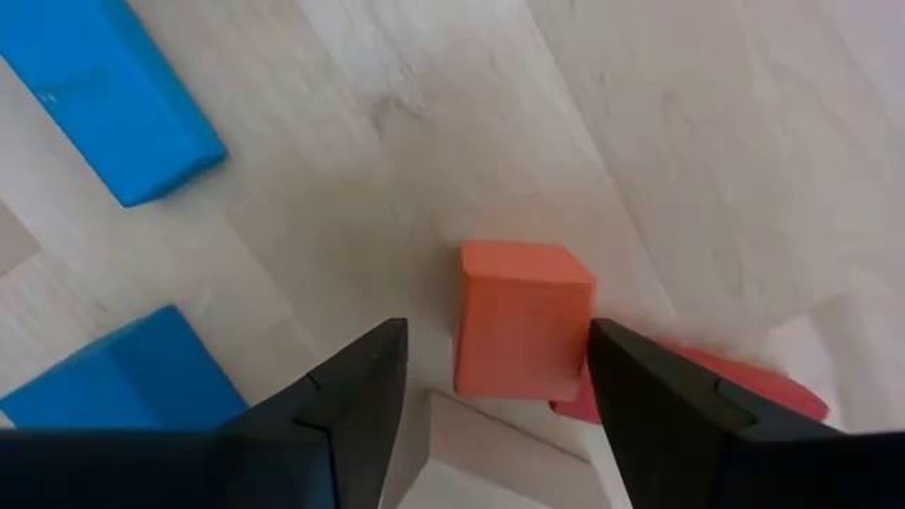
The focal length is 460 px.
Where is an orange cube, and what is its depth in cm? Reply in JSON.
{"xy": [522, 318], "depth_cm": 10.3}
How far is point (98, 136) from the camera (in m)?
0.102
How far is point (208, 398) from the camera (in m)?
0.124
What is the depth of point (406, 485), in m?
0.120
